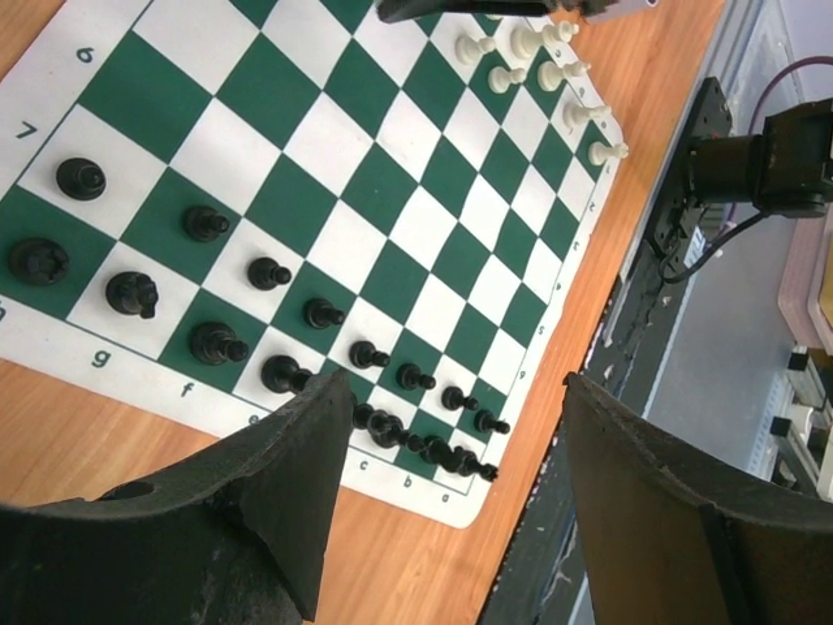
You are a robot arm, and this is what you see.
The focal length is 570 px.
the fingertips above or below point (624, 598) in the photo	Above.
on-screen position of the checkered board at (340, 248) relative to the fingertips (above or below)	Above.
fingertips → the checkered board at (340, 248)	17 cm.
